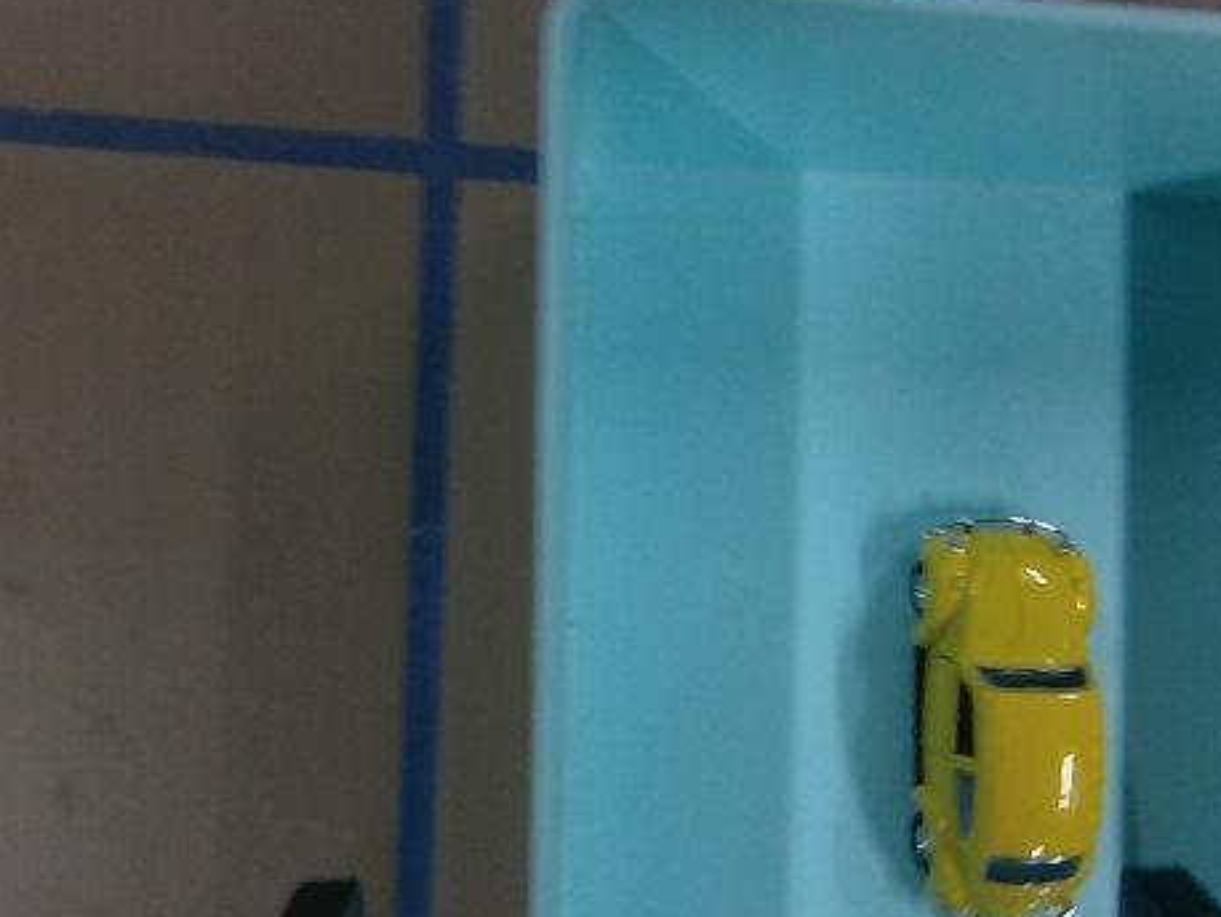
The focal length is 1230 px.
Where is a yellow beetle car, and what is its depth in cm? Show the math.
Pixel: (1006, 729)
Edges: (915, 726), (1105, 726)
Apparent span = 1105 - 915 = 190 px
Real span ≈ 5.0 cm
Distance = focal length · real span / apparent span = 1230 · 5.0 / 190 = 32.4 cm
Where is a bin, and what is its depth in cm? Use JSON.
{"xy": [665, 614], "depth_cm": 34.3}
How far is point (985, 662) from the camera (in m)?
0.315
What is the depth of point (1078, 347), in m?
0.358
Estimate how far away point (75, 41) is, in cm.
33.8
